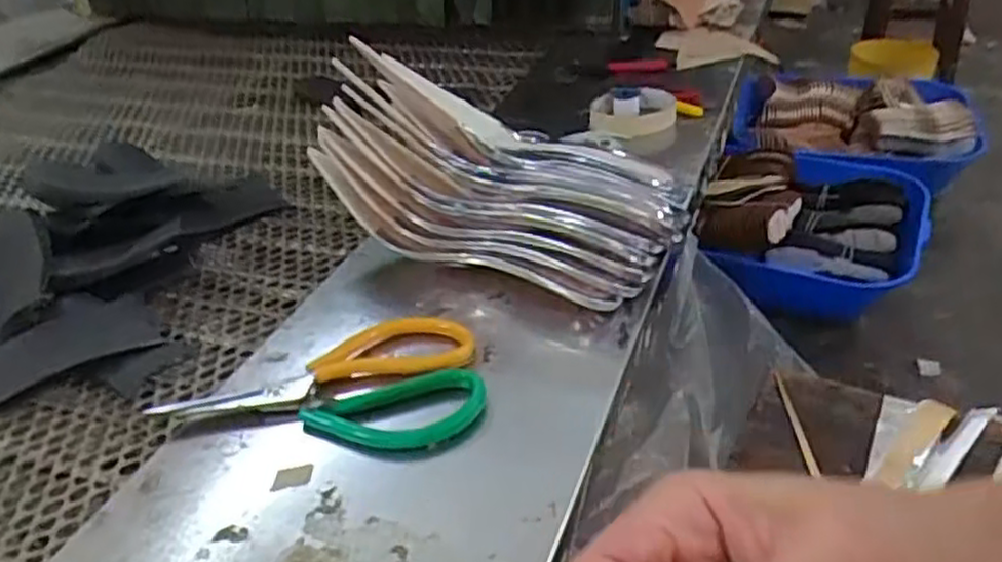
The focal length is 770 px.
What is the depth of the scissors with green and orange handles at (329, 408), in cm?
46.5
